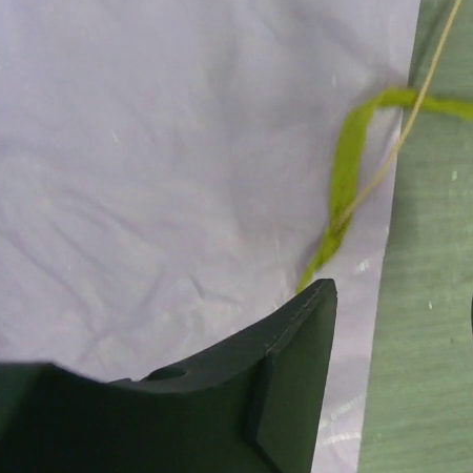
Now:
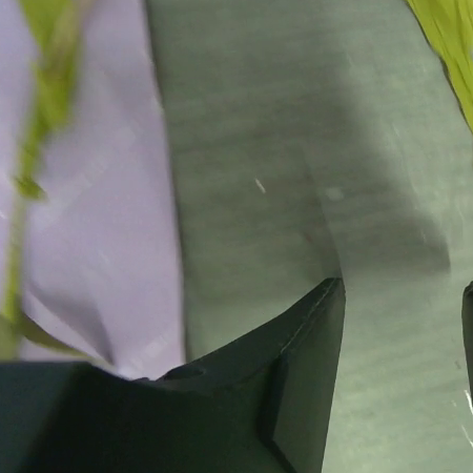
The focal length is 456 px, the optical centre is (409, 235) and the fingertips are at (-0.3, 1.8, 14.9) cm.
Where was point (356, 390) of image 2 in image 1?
[461, 458]
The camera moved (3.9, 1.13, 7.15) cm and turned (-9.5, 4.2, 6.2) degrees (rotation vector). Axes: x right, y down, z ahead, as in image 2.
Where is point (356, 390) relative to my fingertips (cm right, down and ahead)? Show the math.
Match in image 1: (461, 458)
Lens distortion: small
Without the rotation = (461, 458) rotated by (9.5, -4.2, -6.2) degrees = (443, 365)
Disparity in x = 443 - 356 = 87 px
Pixels from centre = 443 - 409 = 34 px
Depth = (focal length * move right - pixels from centre * move ahead) / disparity = (456 * 3.9 - 34 * 7.15) / 87 = (1778.4 - 243.1) / 87 = 1535.3 / 87 = 17.6 cm
Right of the camera = (x - centre x) * depth / focal length = (356 - 409) * 17.6 / 456 = -2.0 cm
Down from the camera = (y - centre y) * depth / focal length = (390 - 235) * 17.6 / 456 = 6.0 cm
From the fingertips = (right, down, depth) - fingertips = (-2.0, 6.0, 17.6) - (-0.3, 1.8, 14.9) = (-1.7, 4.2, 2.7) cm
Would closing now pinch that exact spot? no
